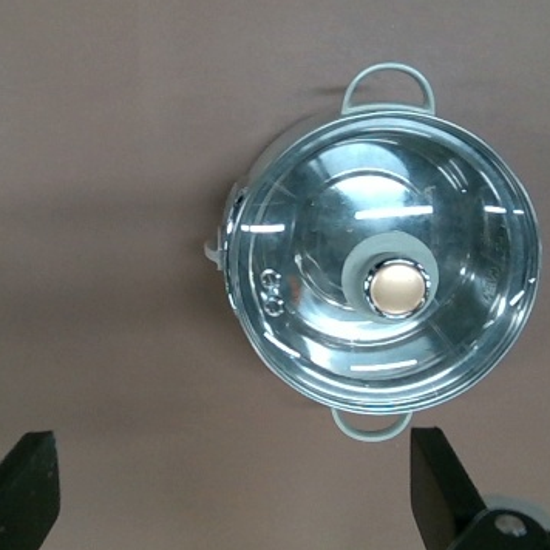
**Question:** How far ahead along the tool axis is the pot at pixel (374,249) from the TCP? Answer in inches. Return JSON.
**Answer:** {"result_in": 10.3}

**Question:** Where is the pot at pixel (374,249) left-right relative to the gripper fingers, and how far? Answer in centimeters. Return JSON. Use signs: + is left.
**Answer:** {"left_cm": -8.4}

